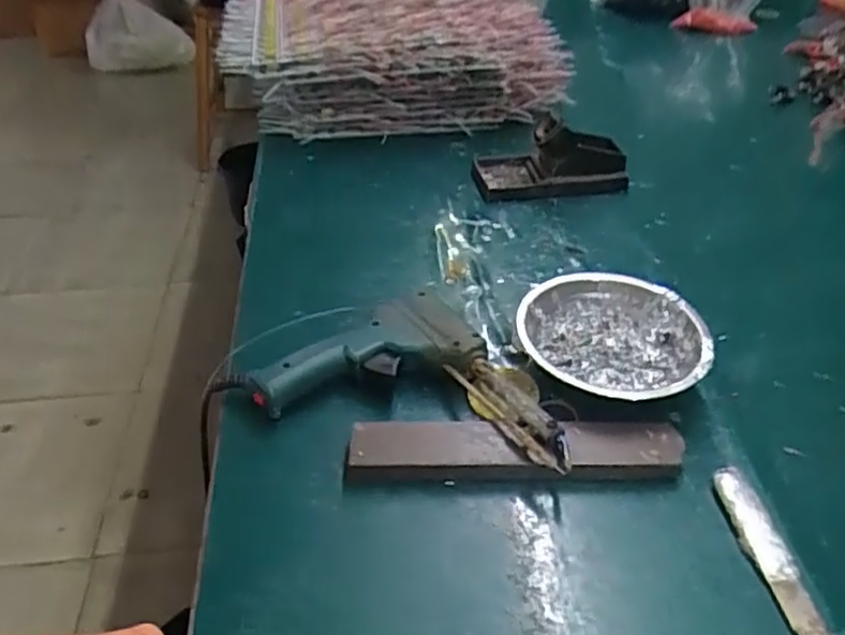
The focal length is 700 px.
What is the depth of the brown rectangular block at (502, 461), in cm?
42.6
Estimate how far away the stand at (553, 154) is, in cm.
70.8
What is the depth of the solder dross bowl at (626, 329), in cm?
48.8
